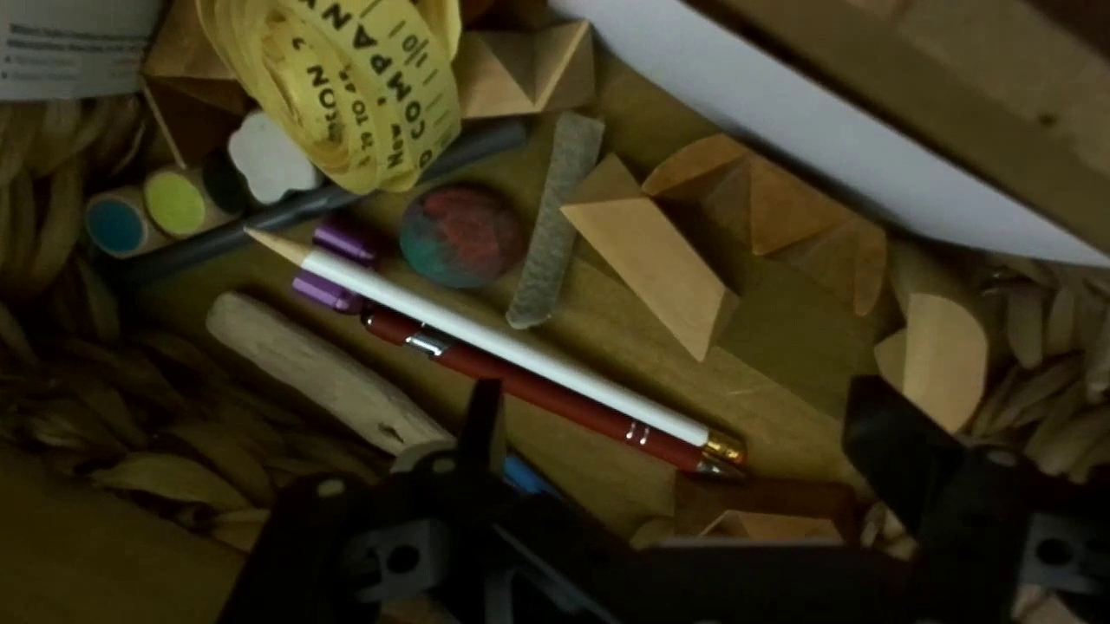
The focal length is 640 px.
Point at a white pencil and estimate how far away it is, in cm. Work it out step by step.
Position in the image: (317, 261)
Edge pixels: (247, 229), (745, 456)
Apparent span = √((745 - 247)² + (456 - 229)²) = 547 px
Physical span ≈ 17.8 cm
Distance = focal length · physical span / apparent span = 640 · 17.8 / 547 = 20.8 cm
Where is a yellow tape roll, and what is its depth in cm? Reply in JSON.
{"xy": [341, 61], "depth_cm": 14.4}
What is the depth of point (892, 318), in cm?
20.8
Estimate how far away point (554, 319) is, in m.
0.213
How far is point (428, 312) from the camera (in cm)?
20.3
